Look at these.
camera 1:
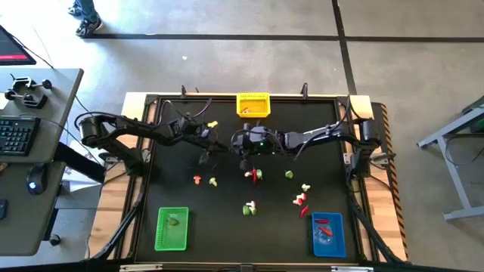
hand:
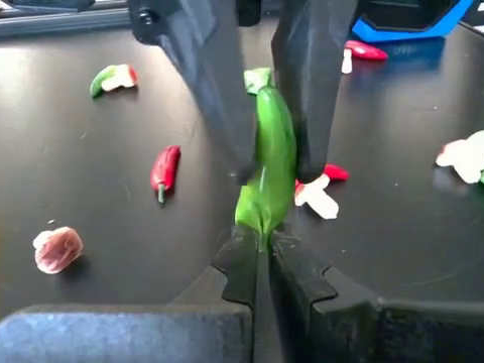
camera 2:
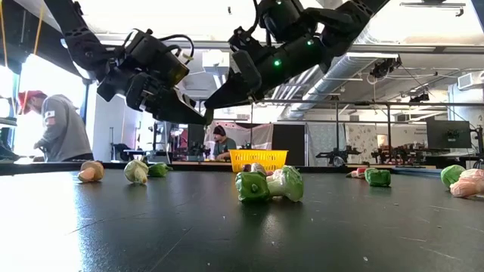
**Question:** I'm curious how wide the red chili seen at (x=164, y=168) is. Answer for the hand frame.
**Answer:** about 1.9 centimeters

